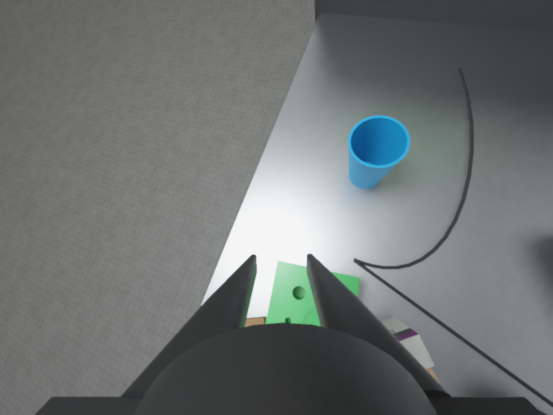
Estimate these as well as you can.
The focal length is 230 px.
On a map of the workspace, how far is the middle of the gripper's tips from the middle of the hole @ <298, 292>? 3.7 cm.
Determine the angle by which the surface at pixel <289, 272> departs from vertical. 90°.
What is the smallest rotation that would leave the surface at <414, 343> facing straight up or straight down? 0°.
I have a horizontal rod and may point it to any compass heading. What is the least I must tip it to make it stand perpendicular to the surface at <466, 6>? 0°.
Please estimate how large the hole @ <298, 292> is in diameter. 1.8 cm.
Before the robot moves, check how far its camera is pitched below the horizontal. 72°.
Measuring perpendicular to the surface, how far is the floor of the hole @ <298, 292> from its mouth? 3.0 cm.
